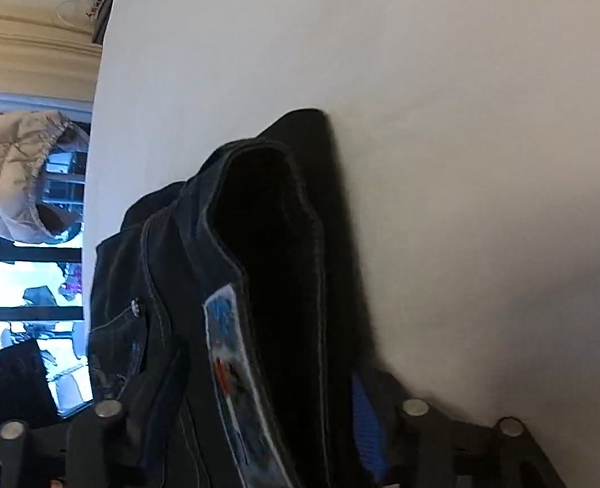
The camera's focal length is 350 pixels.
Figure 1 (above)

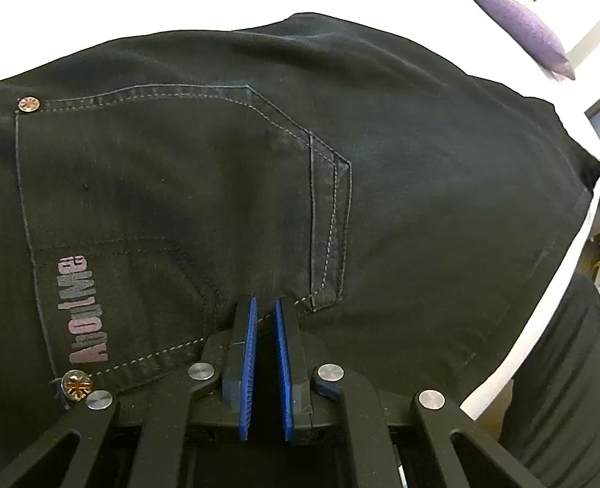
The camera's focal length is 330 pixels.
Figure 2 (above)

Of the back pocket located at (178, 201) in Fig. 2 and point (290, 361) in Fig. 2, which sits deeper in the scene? The back pocket located at (178, 201) in Fig. 2
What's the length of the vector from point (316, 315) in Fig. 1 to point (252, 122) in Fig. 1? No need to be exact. Roughly 11 cm
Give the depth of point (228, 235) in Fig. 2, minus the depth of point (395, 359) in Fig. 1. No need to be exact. 3 cm
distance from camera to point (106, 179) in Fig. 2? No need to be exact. Roughly 11 cm
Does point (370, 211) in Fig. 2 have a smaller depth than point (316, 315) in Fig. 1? No
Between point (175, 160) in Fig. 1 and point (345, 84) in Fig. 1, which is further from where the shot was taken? Point (175, 160) in Fig. 1
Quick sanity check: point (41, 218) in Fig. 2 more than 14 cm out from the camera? No
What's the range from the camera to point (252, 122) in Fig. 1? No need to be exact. Roughly 17 cm
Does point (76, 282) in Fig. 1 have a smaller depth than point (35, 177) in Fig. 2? No
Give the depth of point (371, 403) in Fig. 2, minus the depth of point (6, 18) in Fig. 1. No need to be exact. -96 cm
